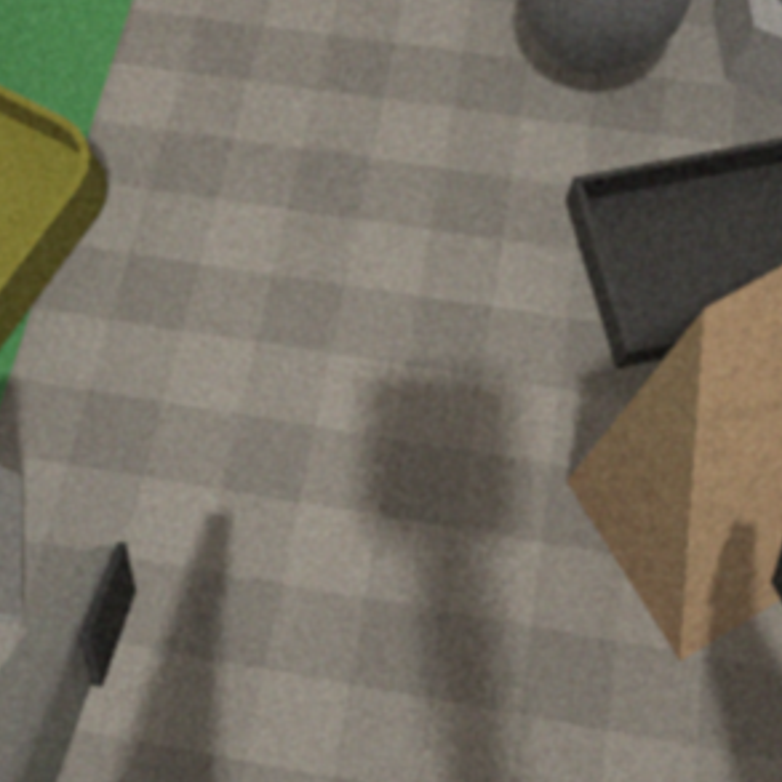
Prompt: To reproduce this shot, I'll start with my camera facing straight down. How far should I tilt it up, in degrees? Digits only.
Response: 19

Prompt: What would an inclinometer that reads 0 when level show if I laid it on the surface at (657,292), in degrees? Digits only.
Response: 0

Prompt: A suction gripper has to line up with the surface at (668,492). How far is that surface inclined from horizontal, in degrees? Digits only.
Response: 90

